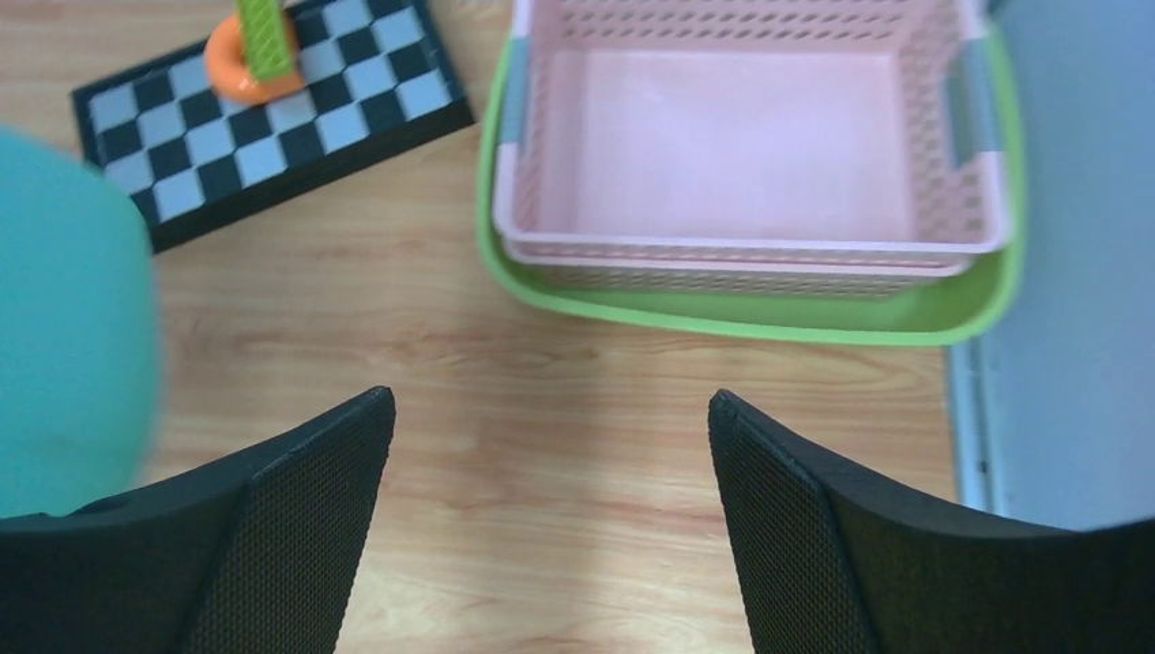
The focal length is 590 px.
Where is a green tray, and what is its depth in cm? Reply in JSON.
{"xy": [944, 312], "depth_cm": 39.6}
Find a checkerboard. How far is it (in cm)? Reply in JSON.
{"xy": [210, 157], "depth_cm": 47.7}
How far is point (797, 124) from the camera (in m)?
0.45
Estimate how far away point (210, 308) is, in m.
0.48
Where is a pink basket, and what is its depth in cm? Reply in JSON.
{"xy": [736, 130], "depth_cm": 45.1}
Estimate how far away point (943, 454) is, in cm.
41.5
